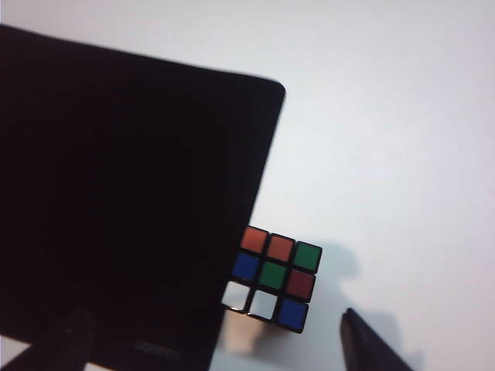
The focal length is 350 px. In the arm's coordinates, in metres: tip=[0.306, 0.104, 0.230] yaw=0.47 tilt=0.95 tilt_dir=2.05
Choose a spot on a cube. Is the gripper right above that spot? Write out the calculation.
Cube: at (272, 277)
Going straight down, the gripper lands at: (243, 330)
Offset right in the picture: about 0.021 m
Offset up in the picture: about 0.033 m
Picture right, in the arm's axes = (cos(yaw), sin(yaw)) = (cos(0.47), sin(0.47)) = (0.892, 0.453)
Picture up, in the arm's axes = (-sin(yaw), cos(yaw)) = (-0.453, 0.892)
Move = offset right * picture right + offset up * picture up = 0.021 * (0.892, 0.453) + 0.033 * (-0.453, 0.892) = (0.004, 0.039) m
Target = tip + move = (0.306, 0.104) + (0.004, 0.039) = (0.310, 0.143) m
Length of the move = sqrt(0.004^2 + 0.039^2) = 0.039 m
Lined up (within 0.02 m)? 0.039 >= 0.02, so no
